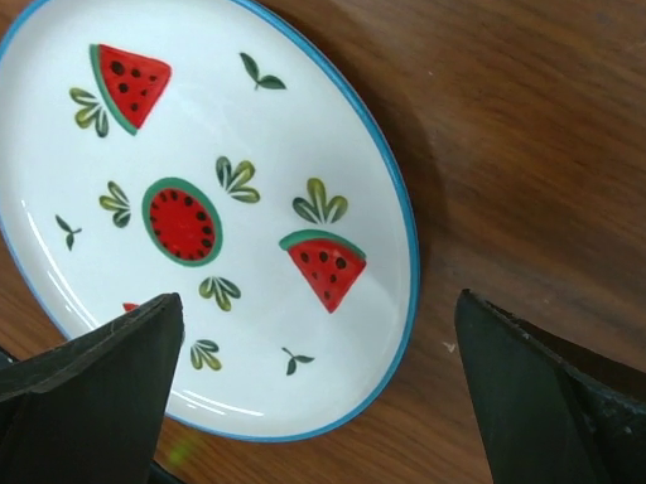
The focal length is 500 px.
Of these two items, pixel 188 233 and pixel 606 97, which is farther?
pixel 188 233

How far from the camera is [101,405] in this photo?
95 mm

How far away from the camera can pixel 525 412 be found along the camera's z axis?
0.320ft

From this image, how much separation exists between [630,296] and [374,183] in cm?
9.4

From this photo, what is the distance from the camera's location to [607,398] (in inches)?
2.76

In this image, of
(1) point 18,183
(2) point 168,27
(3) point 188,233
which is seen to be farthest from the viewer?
(1) point 18,183

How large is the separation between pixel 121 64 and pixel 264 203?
7.6 centimetres

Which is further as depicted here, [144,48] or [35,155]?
[35,155]

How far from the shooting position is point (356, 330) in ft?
0.658

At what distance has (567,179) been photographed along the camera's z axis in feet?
0.514

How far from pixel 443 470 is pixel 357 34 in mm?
193

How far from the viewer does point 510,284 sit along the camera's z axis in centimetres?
17.9

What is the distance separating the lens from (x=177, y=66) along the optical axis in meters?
0.181

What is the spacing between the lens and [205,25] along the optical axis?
168 mm

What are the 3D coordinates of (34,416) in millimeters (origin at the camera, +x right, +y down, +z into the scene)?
(-43, 26, 73)

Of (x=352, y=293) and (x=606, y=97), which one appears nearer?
(x=606, y=97)

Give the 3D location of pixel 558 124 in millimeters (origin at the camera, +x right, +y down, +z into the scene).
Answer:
(72, -36, 151)

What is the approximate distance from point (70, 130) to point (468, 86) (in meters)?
0.167

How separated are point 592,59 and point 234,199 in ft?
0.430

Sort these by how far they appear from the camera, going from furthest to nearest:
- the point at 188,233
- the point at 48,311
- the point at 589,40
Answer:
the point at 48,311 > the point at 188,233 > the point at 589,40

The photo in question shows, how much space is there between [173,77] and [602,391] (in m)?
0.170

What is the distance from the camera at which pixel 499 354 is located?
112 mm

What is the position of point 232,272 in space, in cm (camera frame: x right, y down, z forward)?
(-3.9, 1.3, 21.5)
